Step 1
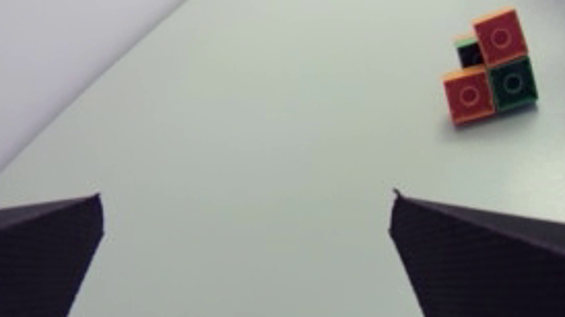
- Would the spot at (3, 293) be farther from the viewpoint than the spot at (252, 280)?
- No
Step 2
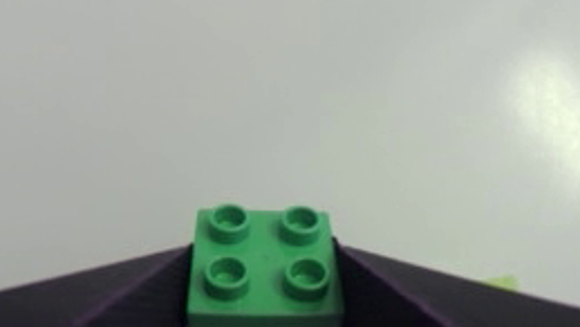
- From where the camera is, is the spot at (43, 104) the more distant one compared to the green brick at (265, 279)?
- Yes
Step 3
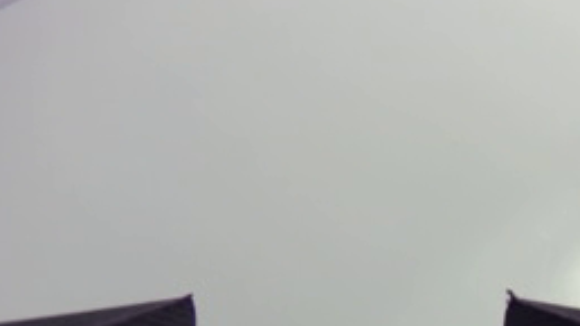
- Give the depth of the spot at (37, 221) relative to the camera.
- 10.4 inches
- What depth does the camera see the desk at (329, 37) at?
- 13.9 inches
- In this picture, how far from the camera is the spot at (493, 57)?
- 12.6 inches
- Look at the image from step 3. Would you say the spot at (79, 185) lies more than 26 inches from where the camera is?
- No
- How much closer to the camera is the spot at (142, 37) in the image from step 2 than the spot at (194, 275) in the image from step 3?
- 2.2 inches
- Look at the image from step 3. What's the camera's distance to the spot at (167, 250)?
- 9.5 inches
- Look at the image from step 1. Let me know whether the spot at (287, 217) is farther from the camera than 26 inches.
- No
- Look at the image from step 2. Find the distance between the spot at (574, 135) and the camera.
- 6.4 inches
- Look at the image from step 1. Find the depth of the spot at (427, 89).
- 13.9 inches
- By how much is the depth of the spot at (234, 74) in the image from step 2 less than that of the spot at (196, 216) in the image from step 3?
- 3.4 inches
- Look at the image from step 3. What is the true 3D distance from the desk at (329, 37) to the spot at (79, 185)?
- 7.6 inches
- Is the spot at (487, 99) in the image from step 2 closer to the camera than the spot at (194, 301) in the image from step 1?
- Yes
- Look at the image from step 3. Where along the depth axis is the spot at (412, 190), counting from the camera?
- 9.9 inches
